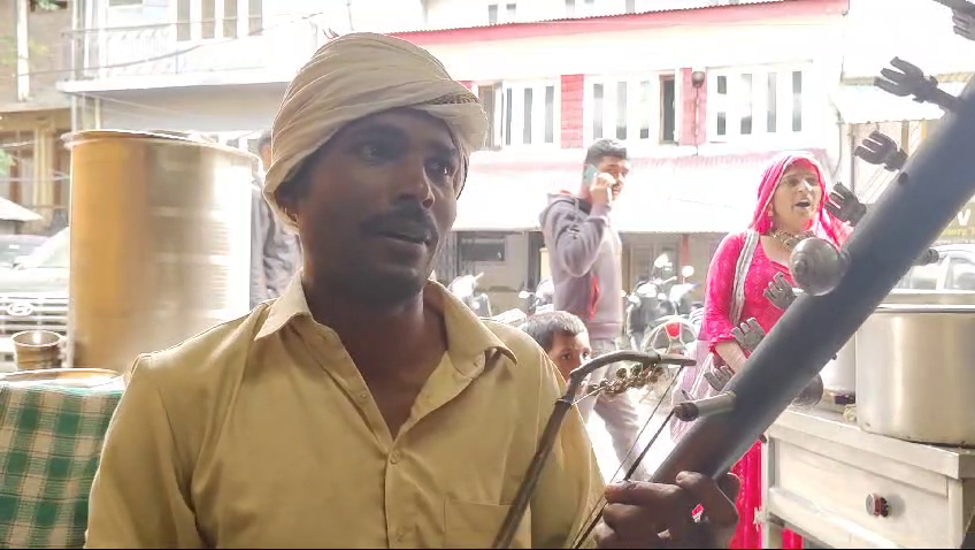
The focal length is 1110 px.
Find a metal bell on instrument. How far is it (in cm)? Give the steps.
Position in the image: (816, 266)
Opposite edges: (800, 242), (831, 289)
Apparent span = sqrt((831 - 800)^2 + (289 - 242)^2) = 56 px
True span ≈ 4.9 cm
Depth = focal length * true span / apparent span = 1110 * 4.9 / 56 = 97.1 cm
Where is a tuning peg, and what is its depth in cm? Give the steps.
Position in the image: (914, 85)
Opposite edges: (881, 70), (957, 104)
Apparent span = sqrt((957 - 881)^2 + (104 - 70)^2) = 83 px
True span ≈ 7.2 cm
Depth = focal length * true span / apparent span = 1110 * 7.2 / 83 = 96.3 cm
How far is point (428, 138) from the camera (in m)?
1.106
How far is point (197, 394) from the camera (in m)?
1.085
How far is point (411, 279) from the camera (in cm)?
109.3
